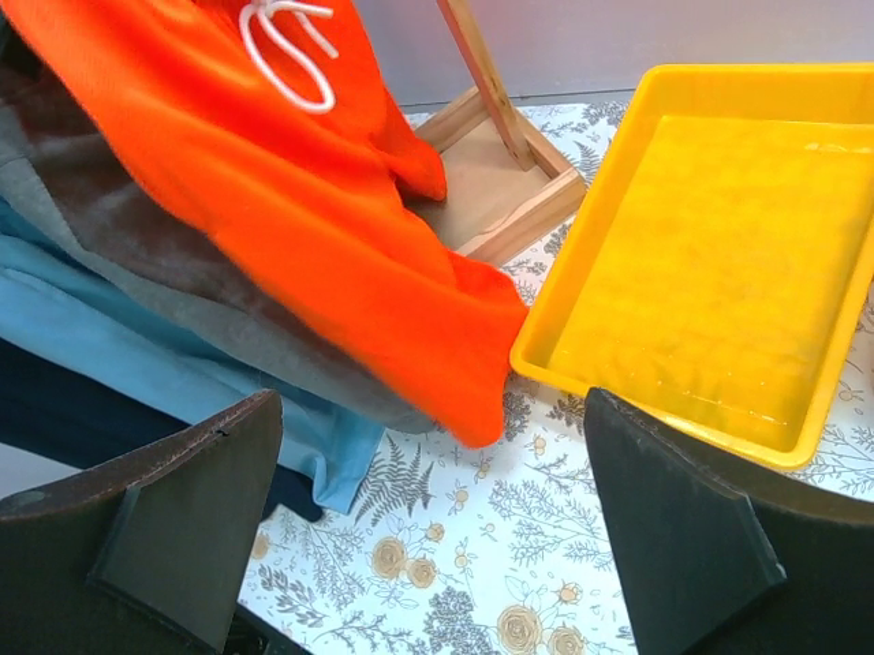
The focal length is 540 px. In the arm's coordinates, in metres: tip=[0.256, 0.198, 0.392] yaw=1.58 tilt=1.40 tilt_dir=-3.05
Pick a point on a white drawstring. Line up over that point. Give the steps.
White drawstring: at (305, 105)
Where the gripper would land: (640, 552)
Gap right in the picture ≈ -0.124 m
Gap up in the picture ≈ 0.253 m
Picture right, in the arm's axes = (cos(yaw), sin(yaw)) = (cos(1.58), sin(1.58)) = (-0.009, 1.000)
Picture up, in the arm's axes = (-sin(yaw), cos(yaw)) = (-1.000, -0.009)
Move = gap right * picture right + gap up * picture up = -0.124 * (-0.009, 1.000) + 0.253 * (-1.000, -0.009) = (-0.252, -0.126) m
Goal = tip + move = (0.256, 0.198) + (-0.252, -0.126) = (0.004, 0.072) m
Distance to move = sqrt((-0.252)^2 + (-0.126)^2) = 0.282 m
Lined up to begin with (within 0.02 m)? 0.282 >= 0.02, so no
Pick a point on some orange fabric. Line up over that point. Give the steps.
Orange fabric: at (290, 190)
Where the gripper would land: (640, 552)
Gap right in the picture ≈ -0.128 m
Gap up in the picture ≈ 0.182 m
Picture right, in the arm's axes = (cos(yaw), sin(yaw)) = (cos(1.58), sin(1.58)) = (-0.009, 1.000)
Picture up, in the arm's axes = (-sin(yaw), cos(yaw)) = (-1.000, -0.009)
Move = gap right * picture right + gap up * picture up = -0.128 * (-0.009, 1.000) + 0.182 * (-1.000, -0.009) = (-0.181, -0.130) m
Goal = tip + move = (0.256, 0.198) + (-0.181, -0.130) = (0.075, 0.068) m
Distance to move = sqrt((-0.181)^2 + (-0.130)^2) = 0.223 m
Lined up to begin with (within 0.02 m)? 0.223 >= 0.02, so no
